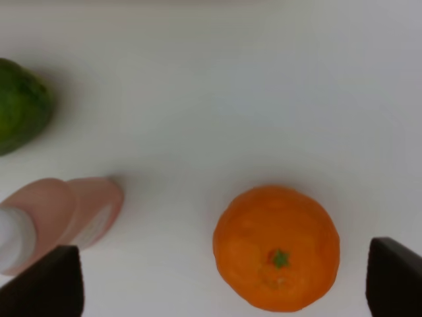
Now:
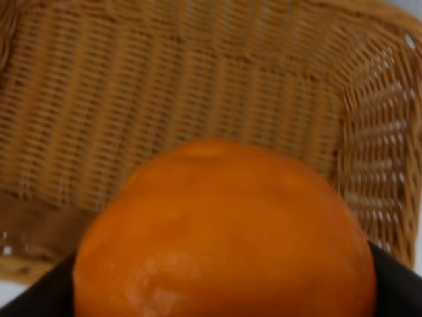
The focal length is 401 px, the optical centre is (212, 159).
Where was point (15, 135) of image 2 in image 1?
out of view
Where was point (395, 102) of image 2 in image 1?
out of view
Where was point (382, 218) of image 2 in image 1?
out of view
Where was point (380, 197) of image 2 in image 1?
out of view
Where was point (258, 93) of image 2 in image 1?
out of view
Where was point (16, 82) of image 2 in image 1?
out of view
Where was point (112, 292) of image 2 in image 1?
moved
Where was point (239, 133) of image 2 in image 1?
out of view
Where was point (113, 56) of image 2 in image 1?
out of view
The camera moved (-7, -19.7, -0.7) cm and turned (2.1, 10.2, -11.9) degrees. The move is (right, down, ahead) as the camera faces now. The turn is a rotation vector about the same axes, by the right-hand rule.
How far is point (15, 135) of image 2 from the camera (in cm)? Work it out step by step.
Match in image 1: out of view, so can't triangulate
Depth by eye: about 26.1 cm
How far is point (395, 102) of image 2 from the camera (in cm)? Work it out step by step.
Match in image 1: out of view, so can't triangulate
Depth by eye: about 25.6 cm
